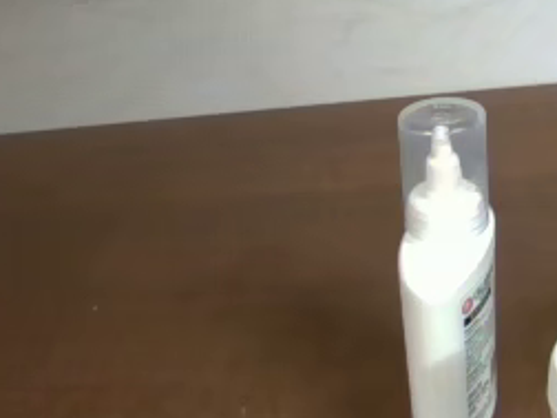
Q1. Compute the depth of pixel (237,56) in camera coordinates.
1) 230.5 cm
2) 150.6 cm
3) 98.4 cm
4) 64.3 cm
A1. 4) 64.3 cm

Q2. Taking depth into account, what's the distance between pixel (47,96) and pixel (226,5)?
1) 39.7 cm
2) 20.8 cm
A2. 2) 20.8 cm

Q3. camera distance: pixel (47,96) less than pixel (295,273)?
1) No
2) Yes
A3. 1) No

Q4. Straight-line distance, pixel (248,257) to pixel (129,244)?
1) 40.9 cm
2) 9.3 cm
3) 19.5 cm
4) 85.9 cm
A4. 2) 9.3 cm

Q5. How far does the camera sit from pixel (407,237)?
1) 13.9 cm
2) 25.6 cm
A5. 2) 25.6 cm

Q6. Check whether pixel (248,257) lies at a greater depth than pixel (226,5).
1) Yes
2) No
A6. 2) No

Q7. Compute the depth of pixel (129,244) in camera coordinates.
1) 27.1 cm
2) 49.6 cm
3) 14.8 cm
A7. 2) 49.6 cm

